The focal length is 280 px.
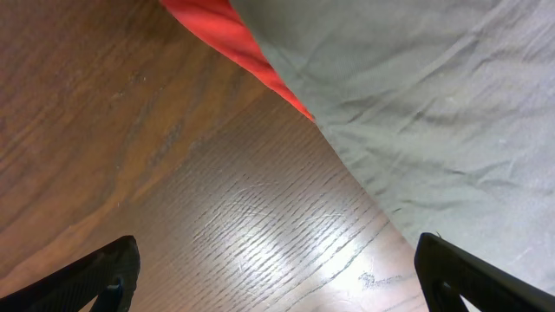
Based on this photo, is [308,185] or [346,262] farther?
[346,262]

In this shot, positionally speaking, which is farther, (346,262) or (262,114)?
(346,262)

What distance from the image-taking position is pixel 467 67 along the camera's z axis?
19.2cm

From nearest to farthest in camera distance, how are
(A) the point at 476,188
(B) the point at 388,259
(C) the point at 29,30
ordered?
(C) the point at 29,30 → (A) the point at 476,188 → (B) the point at 388,259

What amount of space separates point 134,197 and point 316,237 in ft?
0.492

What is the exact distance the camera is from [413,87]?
195 millimetres

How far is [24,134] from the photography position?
200 millimetres

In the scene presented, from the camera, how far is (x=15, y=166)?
205 millimetres

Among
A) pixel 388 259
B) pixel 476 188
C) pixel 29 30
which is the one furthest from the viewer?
pixel 388 259

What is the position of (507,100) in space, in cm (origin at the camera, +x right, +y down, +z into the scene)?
(16.8, -4.0, 20.1)

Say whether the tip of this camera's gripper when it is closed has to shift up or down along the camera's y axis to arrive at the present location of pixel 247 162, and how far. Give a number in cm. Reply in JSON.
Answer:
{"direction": "up", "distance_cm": 2.9}

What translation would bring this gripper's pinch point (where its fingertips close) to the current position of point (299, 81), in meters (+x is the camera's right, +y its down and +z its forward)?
(0.017, -0.085, 0.097)

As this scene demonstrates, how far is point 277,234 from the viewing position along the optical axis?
0.233m

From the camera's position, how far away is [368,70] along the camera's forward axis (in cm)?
19.0

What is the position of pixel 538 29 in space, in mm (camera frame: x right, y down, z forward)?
(175, -83, 186)

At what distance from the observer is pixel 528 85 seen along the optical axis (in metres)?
0.198

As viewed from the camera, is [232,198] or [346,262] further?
[346,262]

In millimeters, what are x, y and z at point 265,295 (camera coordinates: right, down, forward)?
(-8, 124, 247)

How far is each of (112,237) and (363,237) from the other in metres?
0.207

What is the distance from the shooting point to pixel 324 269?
0.802ft

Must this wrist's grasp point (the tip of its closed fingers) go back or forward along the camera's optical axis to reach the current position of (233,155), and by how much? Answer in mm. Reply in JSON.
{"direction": "forward", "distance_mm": 120}

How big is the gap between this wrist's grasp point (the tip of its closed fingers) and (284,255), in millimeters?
152

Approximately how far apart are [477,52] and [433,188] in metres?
0.103

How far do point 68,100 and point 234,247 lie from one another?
16.5 centimetres

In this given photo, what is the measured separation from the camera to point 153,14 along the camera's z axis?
0.187m

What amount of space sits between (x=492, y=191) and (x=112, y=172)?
29.8 centimetres
